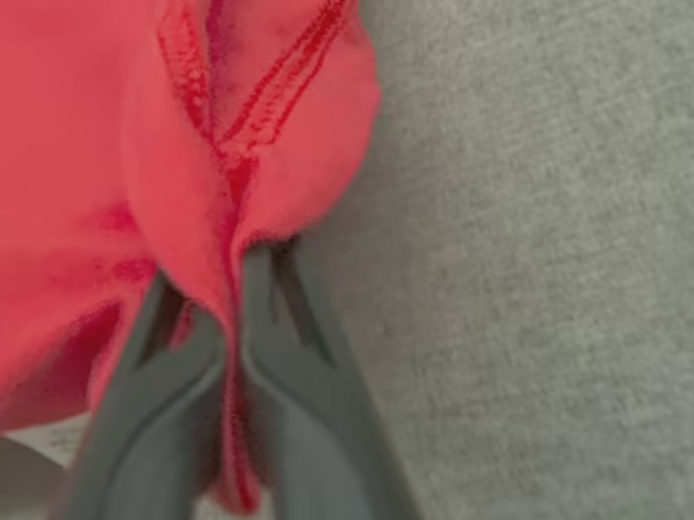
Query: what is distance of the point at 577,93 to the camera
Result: That's 163 mm.
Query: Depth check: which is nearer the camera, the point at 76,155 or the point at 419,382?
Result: Should be the point at 419,382.
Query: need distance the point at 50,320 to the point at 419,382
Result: The distance is about 67 mm.
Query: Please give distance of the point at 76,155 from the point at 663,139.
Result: Around 123 mm.
